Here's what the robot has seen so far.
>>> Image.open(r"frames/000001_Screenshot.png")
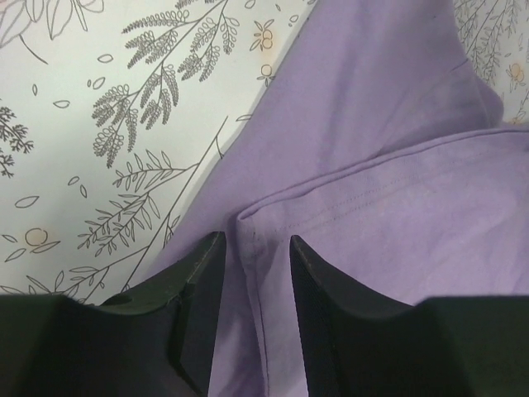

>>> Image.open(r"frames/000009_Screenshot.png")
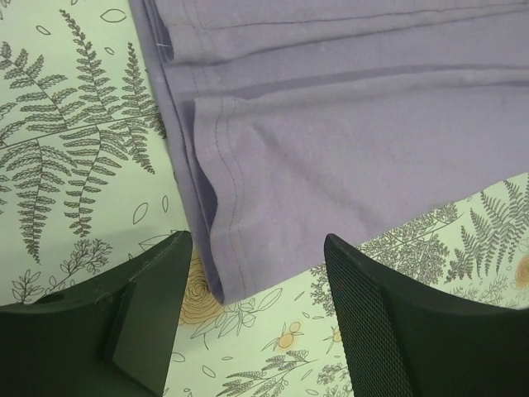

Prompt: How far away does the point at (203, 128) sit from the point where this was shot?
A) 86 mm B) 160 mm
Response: B

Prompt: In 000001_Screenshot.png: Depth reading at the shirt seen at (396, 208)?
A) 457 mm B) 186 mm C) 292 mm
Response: B

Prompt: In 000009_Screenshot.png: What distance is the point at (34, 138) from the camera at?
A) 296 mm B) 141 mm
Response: B

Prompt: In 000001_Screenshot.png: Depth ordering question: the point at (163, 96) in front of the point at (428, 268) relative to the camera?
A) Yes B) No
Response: A

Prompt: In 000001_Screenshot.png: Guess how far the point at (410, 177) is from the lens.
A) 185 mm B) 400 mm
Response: A

